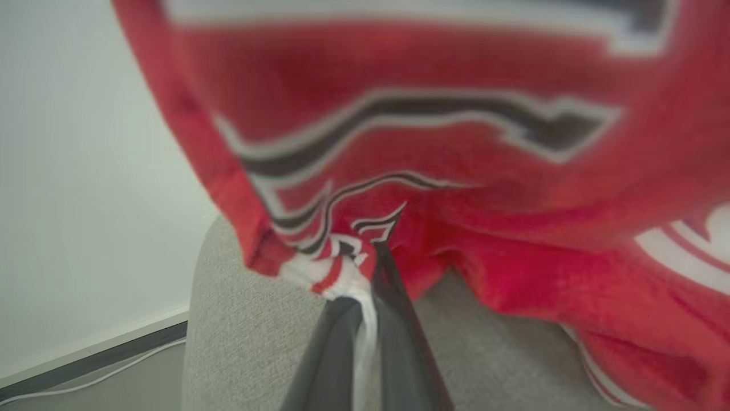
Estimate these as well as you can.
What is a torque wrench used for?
It tightens a bolt or nut to a set amount of turning force.
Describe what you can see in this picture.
A dark gripper is at a piece of red fabric with black and white markings, over a light grey upholstered surface beside a pale wall.
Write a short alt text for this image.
Red patterned cloth held up close to the camera by a dark gripper.
Of point (108, 207) and the seat at (256, 331), is the latter farther from the camera? Return a boolean.
false
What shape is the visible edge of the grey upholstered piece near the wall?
It has a rounded corner at the top and a fairly straight side below.
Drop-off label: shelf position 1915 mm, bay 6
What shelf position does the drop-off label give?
1915 mm
